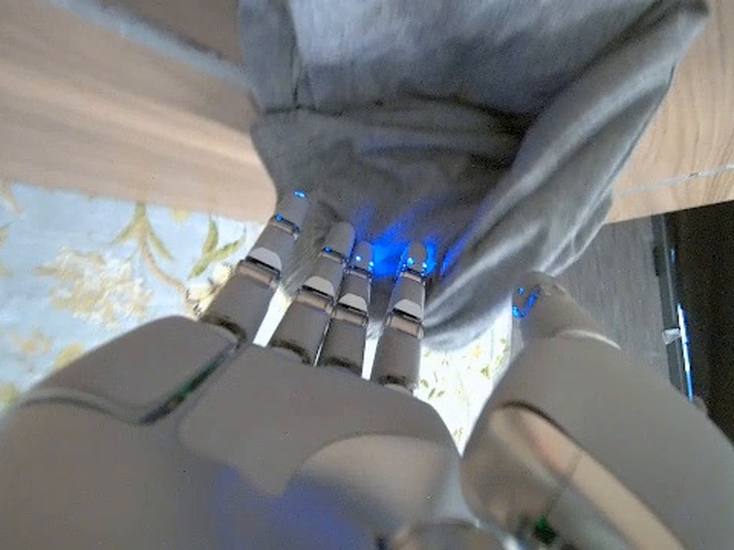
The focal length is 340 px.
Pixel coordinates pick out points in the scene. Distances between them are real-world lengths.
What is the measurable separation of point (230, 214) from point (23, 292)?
0.699ft

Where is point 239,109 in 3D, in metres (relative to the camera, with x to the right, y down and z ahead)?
(-0.087, -0.104, 0.236)

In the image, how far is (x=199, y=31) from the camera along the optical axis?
173 mm

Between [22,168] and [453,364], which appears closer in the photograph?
[22,168]

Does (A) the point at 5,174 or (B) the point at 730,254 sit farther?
(B) the point at 730,254

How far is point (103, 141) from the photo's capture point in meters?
0.264

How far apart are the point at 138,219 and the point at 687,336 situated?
1951 millimetres

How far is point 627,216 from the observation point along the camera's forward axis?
0.590 meters

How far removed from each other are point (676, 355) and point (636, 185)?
147.9 cm

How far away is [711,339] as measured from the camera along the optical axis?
1382 mm

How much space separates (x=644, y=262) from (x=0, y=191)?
200.8cm

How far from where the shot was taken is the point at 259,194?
395 millimetres

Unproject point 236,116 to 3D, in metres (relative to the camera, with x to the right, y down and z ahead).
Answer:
(-0.093, -0.103, 0.245)

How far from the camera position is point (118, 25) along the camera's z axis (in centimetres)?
16.7

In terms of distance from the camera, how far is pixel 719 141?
323 mm

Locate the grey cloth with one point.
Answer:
(454, 107)

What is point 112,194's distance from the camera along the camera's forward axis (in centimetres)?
36.8

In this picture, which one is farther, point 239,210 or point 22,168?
point 239,210
